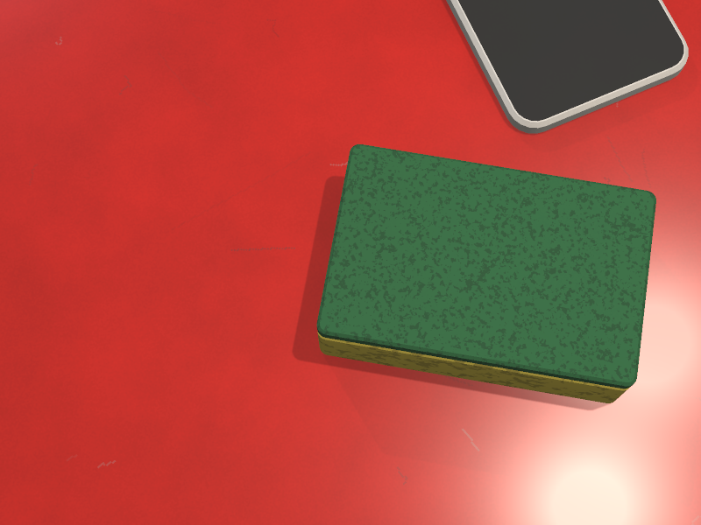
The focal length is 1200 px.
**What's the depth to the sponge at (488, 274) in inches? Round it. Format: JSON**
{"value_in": 15}

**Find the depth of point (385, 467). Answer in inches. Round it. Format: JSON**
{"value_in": 16}

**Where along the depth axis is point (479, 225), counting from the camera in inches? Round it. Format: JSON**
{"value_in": 15}

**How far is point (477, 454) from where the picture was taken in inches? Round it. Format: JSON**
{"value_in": 16}

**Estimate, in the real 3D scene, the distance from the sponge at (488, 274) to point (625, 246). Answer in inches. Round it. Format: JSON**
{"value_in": 2}

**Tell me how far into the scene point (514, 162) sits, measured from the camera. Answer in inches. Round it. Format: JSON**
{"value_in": 17}

